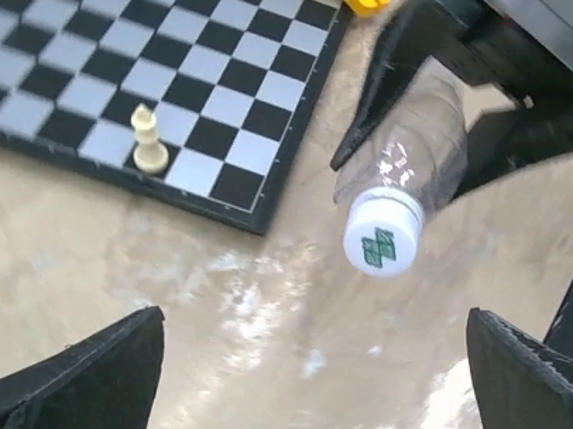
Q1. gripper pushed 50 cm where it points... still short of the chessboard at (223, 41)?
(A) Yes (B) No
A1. B

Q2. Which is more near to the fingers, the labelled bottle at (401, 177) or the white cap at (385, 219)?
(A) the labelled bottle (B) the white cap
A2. B

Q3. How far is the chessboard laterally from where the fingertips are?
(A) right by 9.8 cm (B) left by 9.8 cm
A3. B

